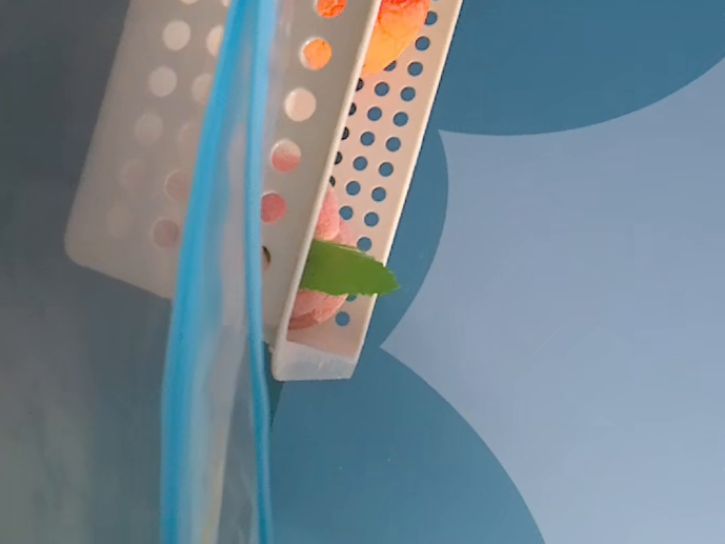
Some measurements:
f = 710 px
1. Could you estimate how far the spot at pixel (685, 214) is from the camera?
71.2 centimeters
2. How far is the spot at pixel (659, 511) from me, looking through this camera?
72.4 centimeters
3. Depth-wise, which is further back, the spot at pixel (319, 119) or the spot at pixel (633, 194)?
The spot at pixel (633, 194)
4. Guess how far the spot at pixel (463, 485) is from the lens.
73.3 centimeters
5. What's the distance from my viewpoint to the spot at pixel (509, 145)?
71.4 centimeters
6. the depth at the spot at pixel (554, 59)?
71.0 centimeters
7. Give the 3D distance separating the spot at pixel (659, 511) and the spot at pixel (463, 485).
15.1 centimeters
